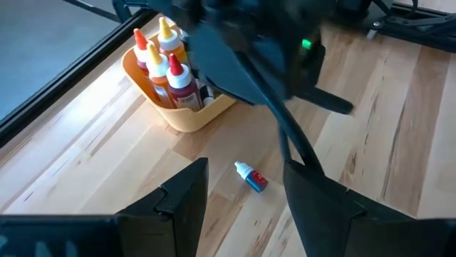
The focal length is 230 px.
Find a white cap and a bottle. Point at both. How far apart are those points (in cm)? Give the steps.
White cap: pixel (244, 168), depth ≈ 29.5 cm
Bottle: pixel (184, 91), depth ≈ 28.3 cm
Offset across the image ≈ 12.2 cm
Depth offset = 29.5 − 28.3 = 1.2 cm
Straight-line distance = √(offset across the image² + depth offset²) = √(12.2² + 1.2²) = 12.3 cm
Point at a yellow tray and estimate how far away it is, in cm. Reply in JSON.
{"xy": [187, 121], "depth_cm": 30.3}
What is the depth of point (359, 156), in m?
0.308
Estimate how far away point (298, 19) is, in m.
0.102
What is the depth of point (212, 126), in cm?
35.1
